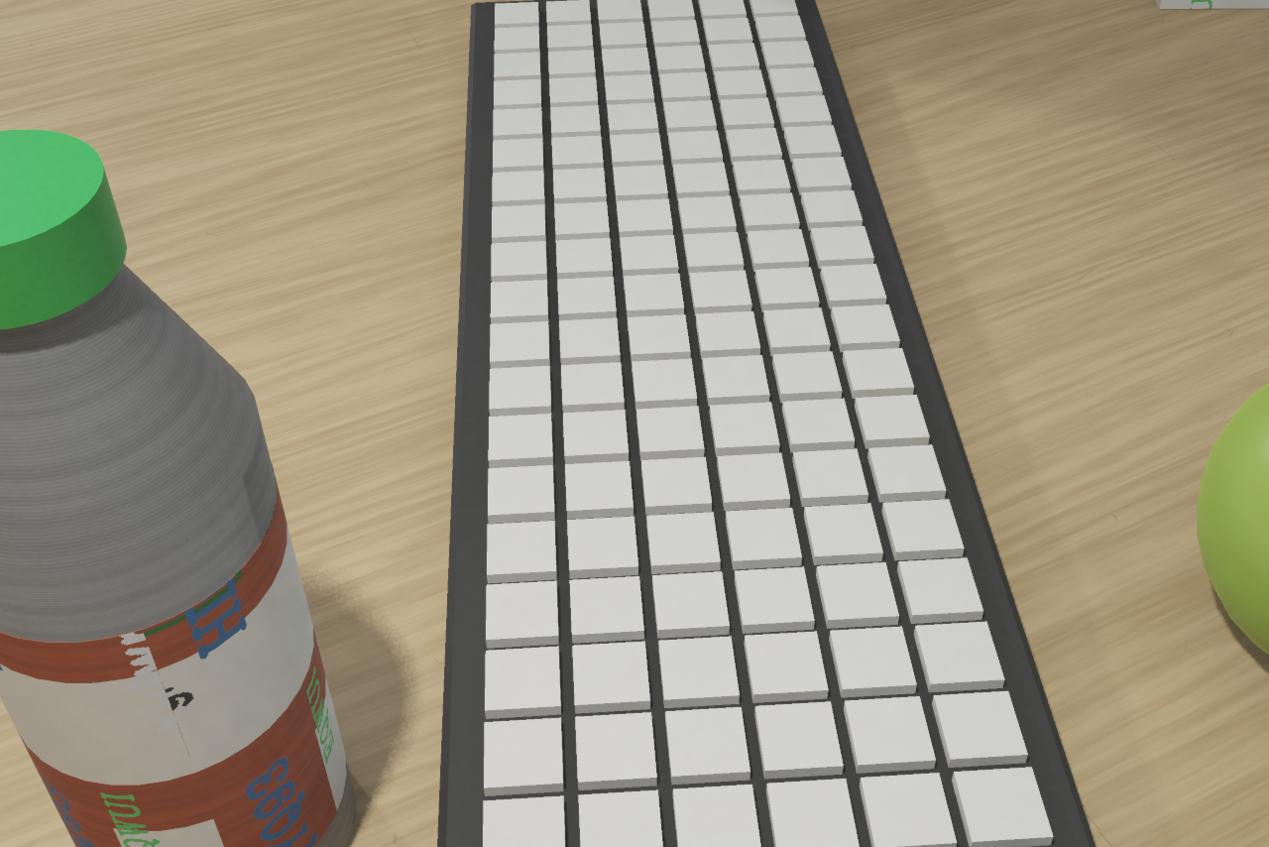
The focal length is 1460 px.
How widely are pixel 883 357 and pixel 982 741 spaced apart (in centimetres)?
12.3

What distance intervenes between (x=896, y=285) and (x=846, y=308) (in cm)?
2.2

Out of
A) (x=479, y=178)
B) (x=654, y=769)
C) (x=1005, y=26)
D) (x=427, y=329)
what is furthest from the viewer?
(x=1005, y=26)

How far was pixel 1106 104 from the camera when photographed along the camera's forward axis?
0.52m

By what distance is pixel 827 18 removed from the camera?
56.7 cm

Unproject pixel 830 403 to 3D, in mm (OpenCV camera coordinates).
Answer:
(51, -5, 378)

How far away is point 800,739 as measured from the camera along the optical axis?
0.30 meters

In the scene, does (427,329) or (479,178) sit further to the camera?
(479,178)

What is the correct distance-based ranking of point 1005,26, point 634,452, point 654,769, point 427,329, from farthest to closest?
point 1005,26, point 427,329, point 634,452, point 654,769

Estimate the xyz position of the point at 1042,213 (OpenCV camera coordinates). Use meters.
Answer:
(0.131, -0.067, 0.469)

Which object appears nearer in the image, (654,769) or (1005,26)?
(654,769)

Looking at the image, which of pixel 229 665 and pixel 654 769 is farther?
pixel 654 769

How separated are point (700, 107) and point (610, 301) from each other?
0.11 m

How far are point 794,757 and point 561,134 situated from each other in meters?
0.25

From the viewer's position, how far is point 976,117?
20.16 inches

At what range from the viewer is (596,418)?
1.229ft

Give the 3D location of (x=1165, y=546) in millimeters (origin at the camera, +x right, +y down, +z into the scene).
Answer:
(132, 31, 363)

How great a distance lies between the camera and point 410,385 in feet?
1.35

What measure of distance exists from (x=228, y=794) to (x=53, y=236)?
112mm

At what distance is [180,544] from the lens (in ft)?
0.72

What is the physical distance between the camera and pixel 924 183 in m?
0.48

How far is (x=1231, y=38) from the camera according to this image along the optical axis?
1.809 ft

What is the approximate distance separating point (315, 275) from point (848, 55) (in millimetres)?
222
